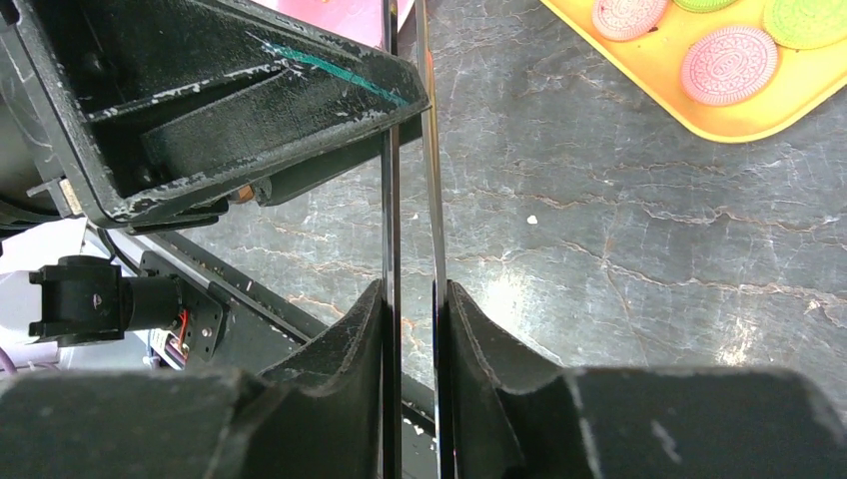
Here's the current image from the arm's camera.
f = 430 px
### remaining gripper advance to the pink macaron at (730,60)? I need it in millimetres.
148 millimetres.

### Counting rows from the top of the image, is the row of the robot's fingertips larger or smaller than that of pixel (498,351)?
Smaller.

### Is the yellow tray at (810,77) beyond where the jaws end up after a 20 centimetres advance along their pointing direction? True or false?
false

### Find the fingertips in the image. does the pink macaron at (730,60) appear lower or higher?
Higher.

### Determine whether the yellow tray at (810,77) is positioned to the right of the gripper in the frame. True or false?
true

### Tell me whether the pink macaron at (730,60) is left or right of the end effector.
Right.

